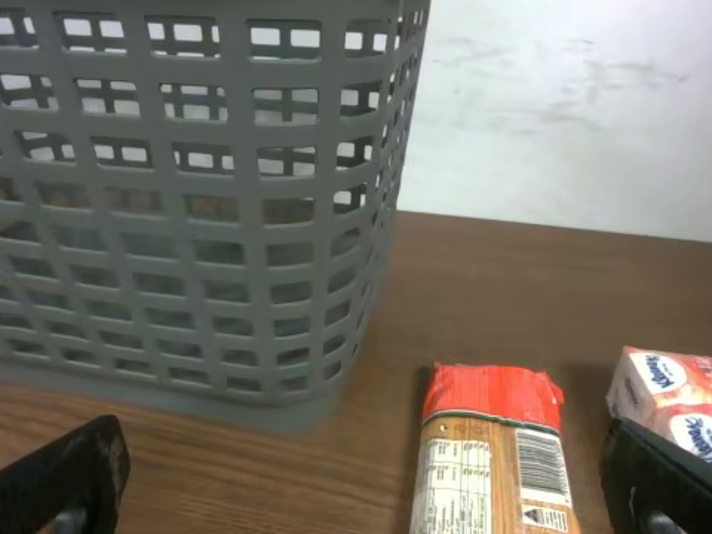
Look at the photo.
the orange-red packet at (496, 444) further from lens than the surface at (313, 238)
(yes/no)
yes
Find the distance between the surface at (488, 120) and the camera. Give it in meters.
0.555 meters
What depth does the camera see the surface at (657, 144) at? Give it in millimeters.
532 millimeters
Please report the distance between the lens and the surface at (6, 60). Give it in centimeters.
18.9 centimeters
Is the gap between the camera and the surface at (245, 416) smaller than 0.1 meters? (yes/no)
no
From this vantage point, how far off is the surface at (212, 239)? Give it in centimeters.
22.5 centimeters
